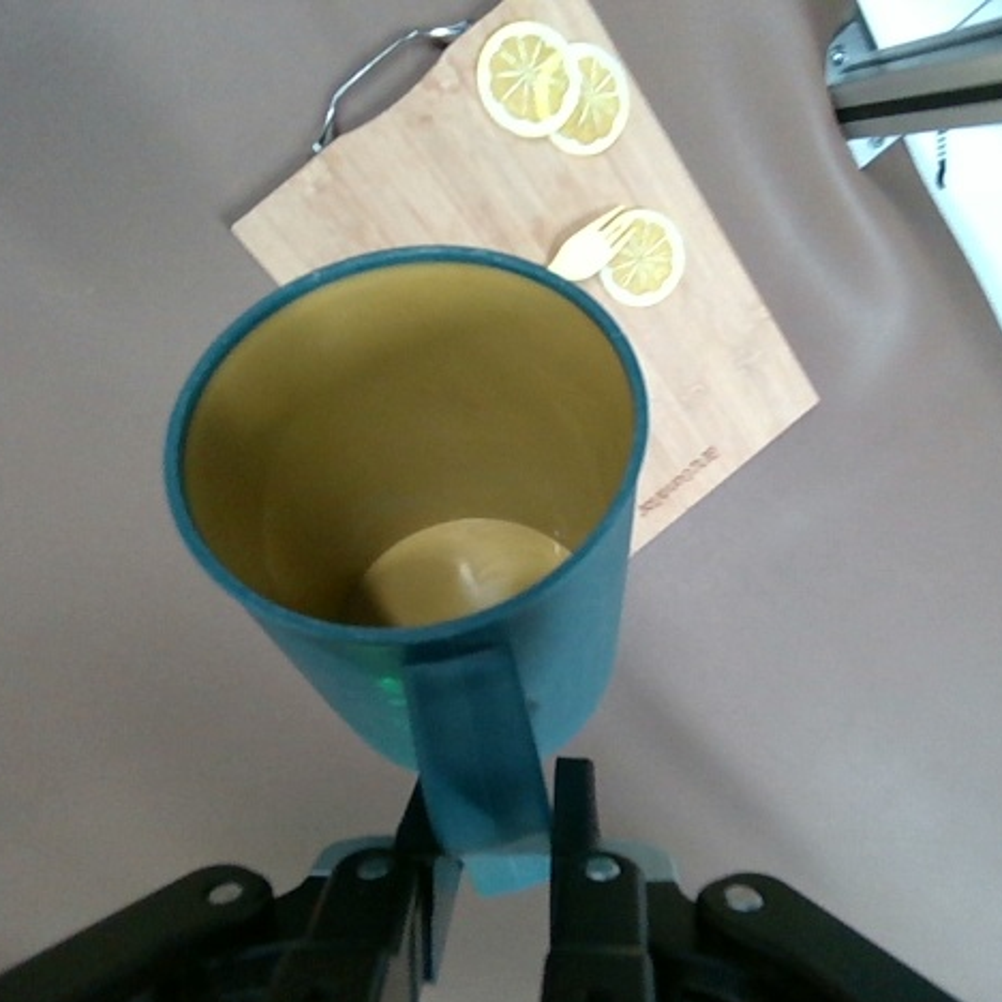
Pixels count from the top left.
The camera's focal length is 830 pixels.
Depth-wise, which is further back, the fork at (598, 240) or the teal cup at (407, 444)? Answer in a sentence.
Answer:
Comparing the teal cup at (407, 444) and the fork at (598, 240), the more distant object is the fork.
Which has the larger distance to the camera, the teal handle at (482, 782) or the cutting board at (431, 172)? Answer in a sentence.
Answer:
For the teal handle at (482, 782) versus the cutting board at (431, 172), the deeper object is the cutting board.
